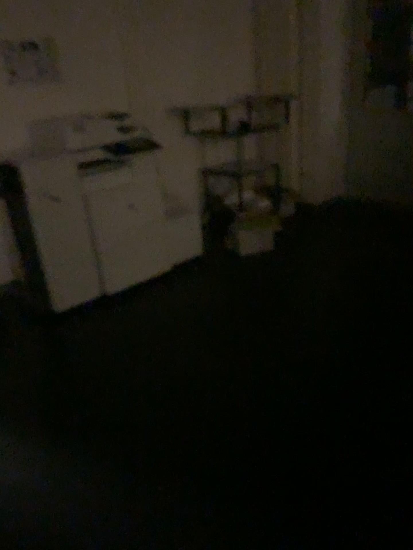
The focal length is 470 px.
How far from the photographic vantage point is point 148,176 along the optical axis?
10.6ft

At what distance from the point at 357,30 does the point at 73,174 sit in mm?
3056

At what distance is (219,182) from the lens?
4.77 m

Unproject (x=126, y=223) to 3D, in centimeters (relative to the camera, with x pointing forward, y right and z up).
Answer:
(321, -54, 31)

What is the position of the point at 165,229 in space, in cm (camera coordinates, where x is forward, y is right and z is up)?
(350, -30, 29)

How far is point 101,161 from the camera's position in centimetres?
306

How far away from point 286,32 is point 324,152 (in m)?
1.15

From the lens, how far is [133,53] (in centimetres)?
376

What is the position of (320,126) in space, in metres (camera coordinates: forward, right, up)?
(4.44, 1.09, 1.35)

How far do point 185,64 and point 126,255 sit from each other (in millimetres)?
1961

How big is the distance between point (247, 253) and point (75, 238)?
1.42 m

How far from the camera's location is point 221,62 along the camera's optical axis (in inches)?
174

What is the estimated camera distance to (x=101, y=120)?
11.2 ft

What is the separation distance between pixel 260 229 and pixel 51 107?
5.98 ft

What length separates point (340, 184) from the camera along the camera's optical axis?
498cm

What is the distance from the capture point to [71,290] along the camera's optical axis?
3.12m

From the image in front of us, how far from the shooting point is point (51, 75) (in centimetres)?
337

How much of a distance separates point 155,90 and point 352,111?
201cm
